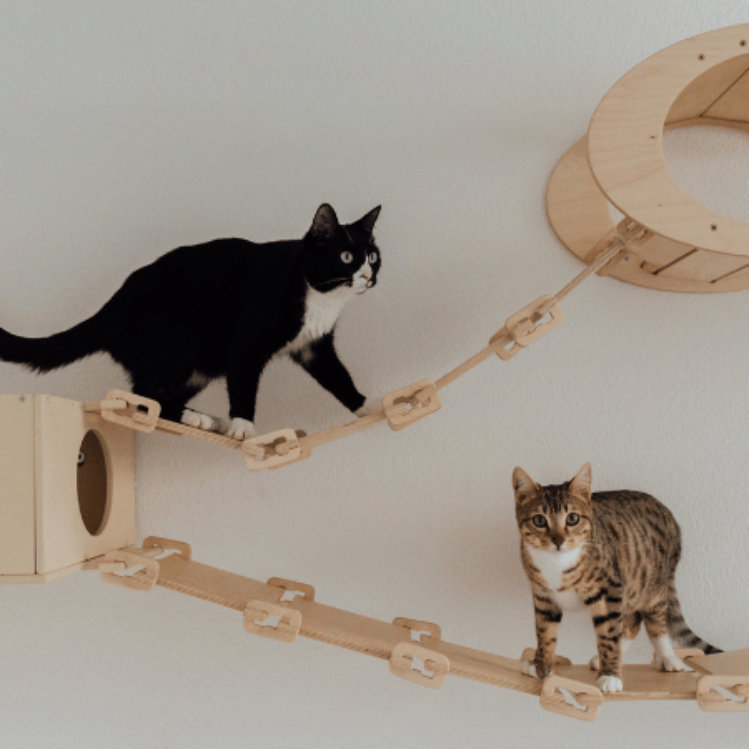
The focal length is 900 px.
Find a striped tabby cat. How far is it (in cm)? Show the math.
Pixel: (601, 571)
Endpoints: (520, 468), (663, 669)
Apparent size = √((663 - 520)² + (669 - 468)²) = 247 px
Actual size ≈ 29.2 cm
Distance = focal length × actual size / apparent size = 900 × 29.2 / 247 = 106.4 cm
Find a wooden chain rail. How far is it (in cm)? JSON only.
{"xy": [405, 636], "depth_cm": 112.4}
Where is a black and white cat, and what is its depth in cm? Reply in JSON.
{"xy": [217, 320], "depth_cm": 113.8}
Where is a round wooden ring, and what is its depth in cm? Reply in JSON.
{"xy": [596, 220], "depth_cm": 126.4}
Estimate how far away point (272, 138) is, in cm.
129.9
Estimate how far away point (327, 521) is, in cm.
126.3
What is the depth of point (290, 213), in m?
1.288
